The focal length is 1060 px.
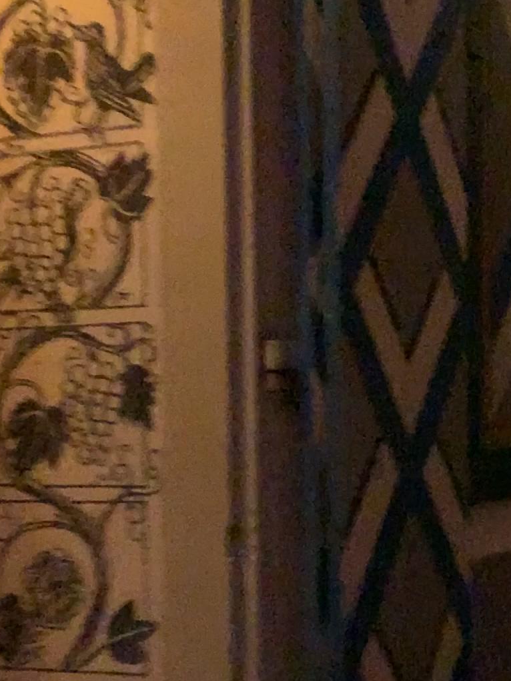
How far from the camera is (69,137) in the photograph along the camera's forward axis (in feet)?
6.18

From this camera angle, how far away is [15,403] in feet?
6.25

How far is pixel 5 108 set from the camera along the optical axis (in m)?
1.94

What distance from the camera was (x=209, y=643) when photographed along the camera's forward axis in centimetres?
170

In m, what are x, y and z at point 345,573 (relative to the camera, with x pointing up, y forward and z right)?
(-0.37, 1.65, 0.14)

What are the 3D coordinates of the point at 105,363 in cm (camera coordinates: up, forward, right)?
(-4, 184, -26)

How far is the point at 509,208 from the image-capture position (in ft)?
7.21

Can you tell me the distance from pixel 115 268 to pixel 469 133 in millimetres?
745

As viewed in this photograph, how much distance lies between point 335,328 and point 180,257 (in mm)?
288

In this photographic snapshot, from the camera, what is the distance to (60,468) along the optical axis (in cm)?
187

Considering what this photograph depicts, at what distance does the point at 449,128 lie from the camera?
75.3 inches

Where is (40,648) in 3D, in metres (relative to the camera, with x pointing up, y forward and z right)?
(-0.54, 1.86, -0.38)

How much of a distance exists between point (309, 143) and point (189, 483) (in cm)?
58

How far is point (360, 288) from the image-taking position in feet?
5.55

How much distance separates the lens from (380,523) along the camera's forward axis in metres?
1.71
